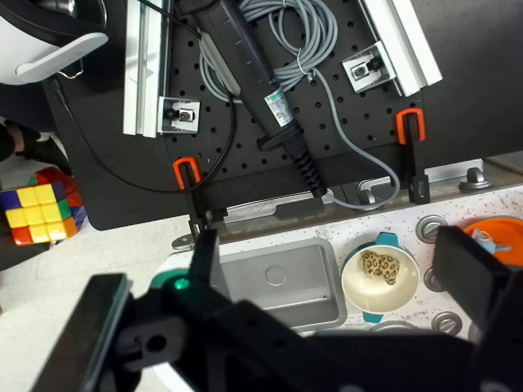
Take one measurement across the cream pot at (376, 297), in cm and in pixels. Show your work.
Actual size ~ 12.5 cm
Edges: (347, 298), (412, 256)
Size in the image = sqrt((412 - 347)**2 + (298 - 256)**2) = 77 px
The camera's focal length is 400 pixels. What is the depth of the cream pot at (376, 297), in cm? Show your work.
Distance = focal length * actual size / size in the image = 400 * 12.5 / 77 = 64.9 cm
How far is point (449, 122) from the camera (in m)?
0.49
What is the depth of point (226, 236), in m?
0.80
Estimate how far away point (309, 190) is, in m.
0.52
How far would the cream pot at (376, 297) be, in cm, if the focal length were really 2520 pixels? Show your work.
Distance = focal length * actual size / size in the image = 2520 * 12.5 / 77 = 409.1 cm
